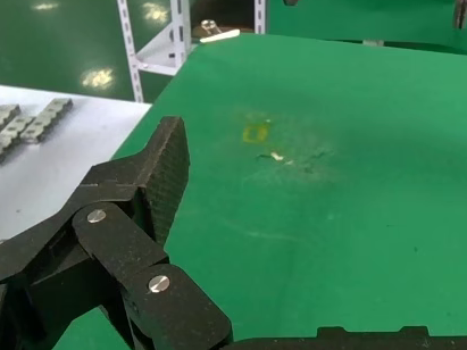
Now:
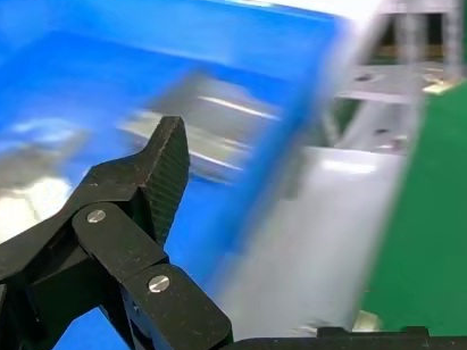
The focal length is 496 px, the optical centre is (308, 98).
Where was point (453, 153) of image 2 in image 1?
[206, 92]
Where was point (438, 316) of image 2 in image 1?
hidden
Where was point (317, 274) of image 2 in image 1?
[51, 213]
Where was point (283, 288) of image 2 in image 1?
[8, 228]
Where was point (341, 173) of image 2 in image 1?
[104, 121]
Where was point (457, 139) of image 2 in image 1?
[213, 80]
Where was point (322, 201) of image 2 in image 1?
[76, 147]
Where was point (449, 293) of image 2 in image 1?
hidden
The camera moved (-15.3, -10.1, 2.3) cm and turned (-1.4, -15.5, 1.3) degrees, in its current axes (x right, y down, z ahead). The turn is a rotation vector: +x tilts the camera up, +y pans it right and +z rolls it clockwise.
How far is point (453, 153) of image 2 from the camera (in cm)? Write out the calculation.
Same point in image 1: (206, 92)
Lens distortion: small
With the camera's turn undone = (206, 92) rotated by (1.4, 15.5, -1.3) degrees = (341, 81)
Parallax in x = 341 − 453 = -112 px
Pixels from centre = 341 − 308 = 33 px
Depth = (focal length × move right − pixels from centre × move ahead) / parallax = (496 × (-15.3) − 33 × 2.3) / (-112) = (-7588.8 − 75.9) / (-112) = -7664.7 / (-112) = 68.4 cm
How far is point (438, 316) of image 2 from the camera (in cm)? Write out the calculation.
Same point in image 1: hidden, so can't triangulate
Depth ≈ 49.1 cm
